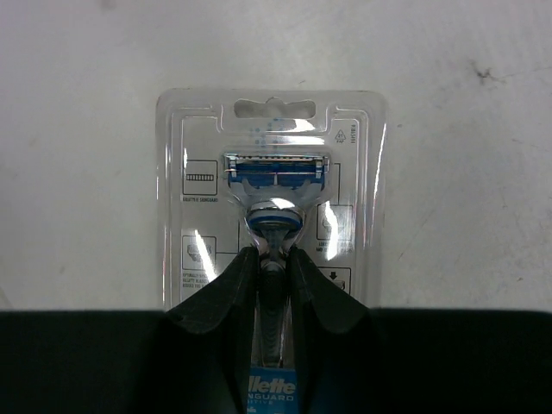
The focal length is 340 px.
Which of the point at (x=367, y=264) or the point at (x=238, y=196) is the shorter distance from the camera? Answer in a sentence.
Checking the point at (x=367, y=264) against the point at (x=238, y=196), the one with less depth is the point at (x=238, y=196).
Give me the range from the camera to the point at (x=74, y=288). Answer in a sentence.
The distance from the camera to the point at (x=74, y=288) is 7.7 inches.
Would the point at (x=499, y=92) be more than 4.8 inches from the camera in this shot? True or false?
True.
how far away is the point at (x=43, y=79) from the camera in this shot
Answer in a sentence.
Measured from the camera, the point at (x=43, y=79) is 6.8 inches away.
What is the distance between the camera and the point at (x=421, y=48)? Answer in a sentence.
The point at (x=421, y=48) appears at a camera distance of 6.4 inches.
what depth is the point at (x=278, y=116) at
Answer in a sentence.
Along the camera's viewing axis, the point at (x=278, y=116) is 6.7 inches out.
